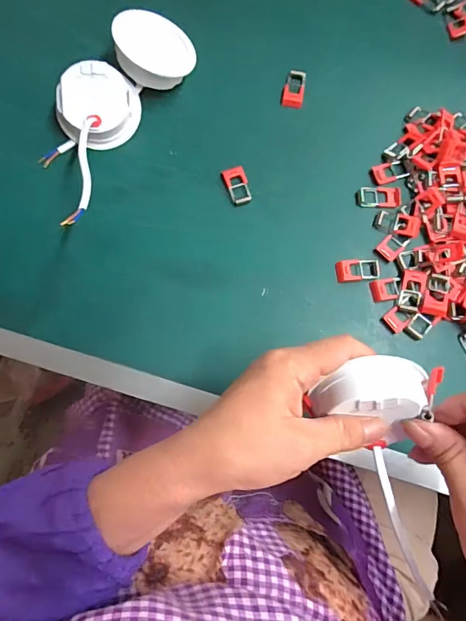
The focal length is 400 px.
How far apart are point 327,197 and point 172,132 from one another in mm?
155

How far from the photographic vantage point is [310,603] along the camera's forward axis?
28.1 centimetres

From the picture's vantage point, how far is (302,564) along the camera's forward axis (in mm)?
310

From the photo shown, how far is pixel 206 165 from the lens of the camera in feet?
1.206

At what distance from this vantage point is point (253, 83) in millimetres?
382

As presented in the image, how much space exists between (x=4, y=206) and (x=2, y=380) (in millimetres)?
617

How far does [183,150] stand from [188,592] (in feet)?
1.132

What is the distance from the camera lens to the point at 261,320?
0.334 meters

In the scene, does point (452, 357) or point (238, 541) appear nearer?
point (238, 541)

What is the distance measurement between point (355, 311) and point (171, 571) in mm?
241

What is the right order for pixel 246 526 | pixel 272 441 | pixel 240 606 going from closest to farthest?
pixel 272 441, pixel 240 606, pixel 246 526

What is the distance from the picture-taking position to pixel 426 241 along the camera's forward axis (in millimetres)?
355

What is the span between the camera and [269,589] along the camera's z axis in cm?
28.0

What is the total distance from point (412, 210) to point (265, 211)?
0.131m

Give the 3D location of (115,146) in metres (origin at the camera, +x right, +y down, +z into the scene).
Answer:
(-0.106, -0.148, 0.365)

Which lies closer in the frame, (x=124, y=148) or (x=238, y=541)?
(x=238, y=541)

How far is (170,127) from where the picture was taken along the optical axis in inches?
14.76

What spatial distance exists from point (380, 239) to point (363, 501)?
0.281 meters

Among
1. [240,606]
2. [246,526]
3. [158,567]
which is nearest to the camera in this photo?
[240,606]

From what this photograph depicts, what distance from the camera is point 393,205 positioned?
0.362 m

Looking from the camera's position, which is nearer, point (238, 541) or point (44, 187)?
point (238, 541)

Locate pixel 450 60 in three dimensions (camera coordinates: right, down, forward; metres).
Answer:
(0.214, -0.246, 0.398)

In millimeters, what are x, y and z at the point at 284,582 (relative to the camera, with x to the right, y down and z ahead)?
(36, 192, 286)
